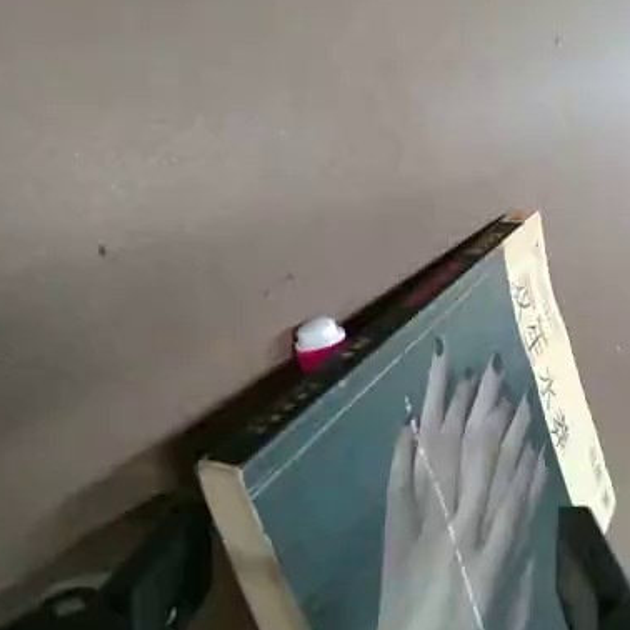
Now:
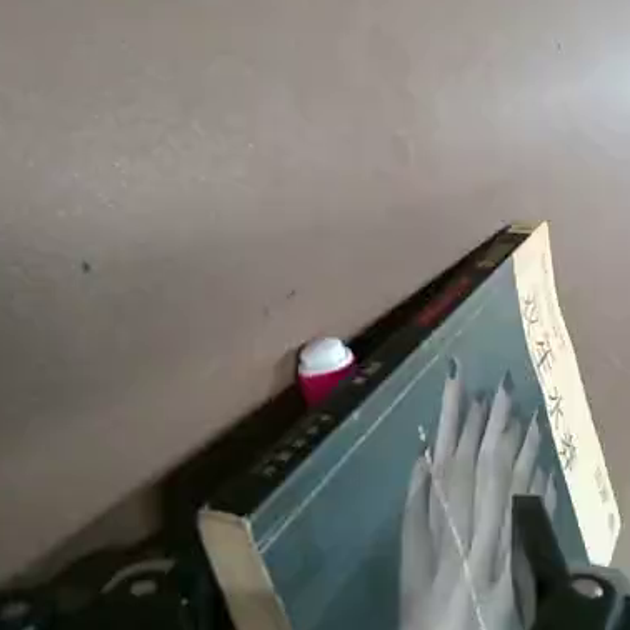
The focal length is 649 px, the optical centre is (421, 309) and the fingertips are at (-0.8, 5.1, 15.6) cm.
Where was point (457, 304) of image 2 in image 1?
[445, 287]
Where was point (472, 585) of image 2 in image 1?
[458, 546]
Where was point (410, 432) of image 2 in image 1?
[397, 402]
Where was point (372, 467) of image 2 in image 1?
[359, 431]
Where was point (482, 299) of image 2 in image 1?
[471, 283]
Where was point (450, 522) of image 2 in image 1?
[436, 487]
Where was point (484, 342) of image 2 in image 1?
[472, 323]
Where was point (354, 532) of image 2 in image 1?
[341, 488]
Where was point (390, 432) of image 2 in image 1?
[377, 401]
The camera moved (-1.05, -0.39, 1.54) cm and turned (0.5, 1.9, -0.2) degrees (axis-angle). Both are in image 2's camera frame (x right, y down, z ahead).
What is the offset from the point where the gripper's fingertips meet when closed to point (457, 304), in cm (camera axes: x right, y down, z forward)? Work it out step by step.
Match in image 1: (445, 287)
Lens distortion: small
With the camera's turn undone = (445, 287) rotated by (-0.5, -1.9, 0.2) degrees = (424, 293)
Parallax in x = 424 - 457 = -33 px
Pixels from centre = 424 - 421 = 3 px
Depth = (focal length * move right - pixels from centre * move ahead) / parallax = (649 * (-1.05) - 3 * 1.54) / (-33) = (-681.45 - 4.62) / (-33) = -686.07 / (-33) = 20.8 cm
Right of the camera = (x - centre x) * depth / focal length = (457 - 421) * 20.8 / 649 = 1.2 cm
Down from the camera = (y - centre y) * depth / focal length = (304 - 309) * 20.8 / 649 = -0.2 cm
From the fingertips = (right, down, depth) - fingertips = (1.2, -0.2, 20.8) - (-0.8, 5.1, 15.6) = (2.0, -5.3, 5.2) cm
Between the fingers? no
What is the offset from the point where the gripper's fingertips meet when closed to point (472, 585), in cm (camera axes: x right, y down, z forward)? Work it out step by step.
Match in image 1: (458, 546)
Lens distortion: small
With the camera's turn undone = (458, 546) rotated by (-0.5, -1.9, 0.2) degrees = (436, 552)
Parallax in x = 436 - 472 = -36 px
Pixels from centre = 436 - 421 = 15 px
Depth = (focal length * move right - pixels from centre * move ahead) / parallax = (649 * (-1.05) - 15 * 1.54) / (-36) = (-681.45 - 23.1) / (-36) = -704.55 / (-36) = 19.6 cm
Right of the camera = (x - centre x) * depth / focal length = (472 - 421) * 19.6 / 649 = 1.5 cm
Down from the camera = (y - centre y) * depth / focal length = (585 - 309) * 19.6 / 649 = 8.3 cm
From the fingertips = (right, down, depth) - fingertips = (1.5, 8.3, 19.6) - (-0.8, 5.1, 15.6) = (2.3, 3.2, 4.0) cm
Between the fingers? no
